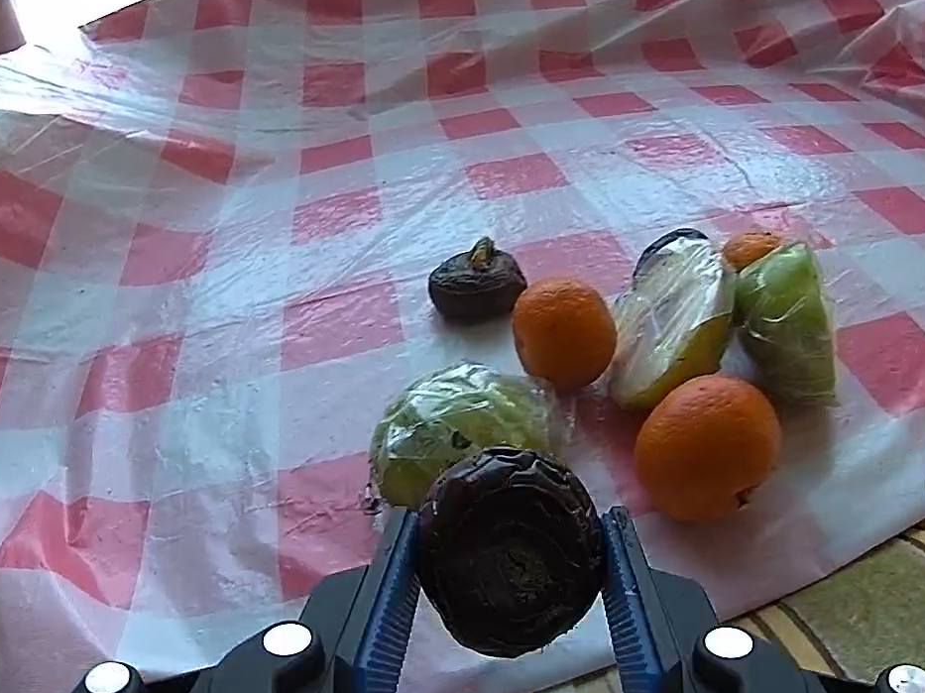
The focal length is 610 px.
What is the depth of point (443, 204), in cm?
34.5
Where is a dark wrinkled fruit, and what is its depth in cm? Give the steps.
Location: (511, 552)
Edges: (462, 461), (557, 638)
Size in pixels = √((557 − 462)² + (638 − 461)²) = 201 px
Actual size ≈ 3.8 cm
Depth = focal length × actual size ÷ size in pixels = 610 × 3.8 ÷ 201 = 11.5 cm
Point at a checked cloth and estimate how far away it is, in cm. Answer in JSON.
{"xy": [213, 215], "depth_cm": 37.1}
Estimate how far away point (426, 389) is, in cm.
18.4
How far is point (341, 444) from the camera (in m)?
0.219
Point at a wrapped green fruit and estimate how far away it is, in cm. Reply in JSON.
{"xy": [456, 428], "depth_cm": 17.4}
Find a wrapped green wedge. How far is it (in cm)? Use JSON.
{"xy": [788, 324], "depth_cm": 18.0}
